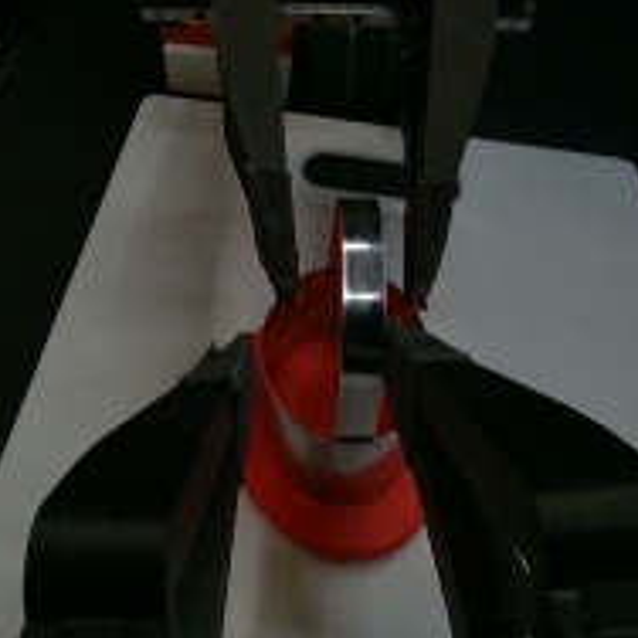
Checking: how far is the cutter at (361, 330) from my camera right now? Give it in cm. Tell me briefly. Answer: Looks like 14.2 cm.
Let me know the depth of the point at (456, 490). Give it in cm. Tell me briefly. Answer: Estimated at 11.7 cm.
How far away from the viewer does the point at (632, 218) sit? Give it in cm. Tell me briefly. Answer: Around 28.9 cm.
Distance of the point at (493, 493) from the lens? Give it in cm. Tell me briefly. Answer: The camera is 8.6 cm from the point at (493, 493).
What depth would a depth sensor at the camera report for the point at (368, 378)? Give it in cm. Tell me briefly. Answer: 14.6 cm, roughly.
quick q: the point at (313, 103) farther from cam than the point at (184, 470)? Answer: yes
distance camera the point at (140, 174)
Give it in cm. Tell me briefly. Answer: That's 28.5 cm.
